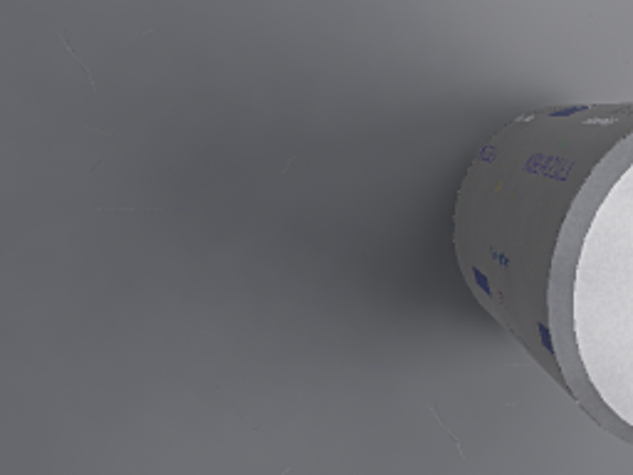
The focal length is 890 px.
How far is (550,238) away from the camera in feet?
0.567

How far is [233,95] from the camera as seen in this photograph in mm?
267

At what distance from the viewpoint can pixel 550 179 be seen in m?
0.188

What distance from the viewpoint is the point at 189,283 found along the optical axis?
0.275m

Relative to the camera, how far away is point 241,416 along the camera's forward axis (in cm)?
28.1

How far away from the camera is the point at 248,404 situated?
28.1 centimetres

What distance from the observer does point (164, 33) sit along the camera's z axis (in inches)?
10.38
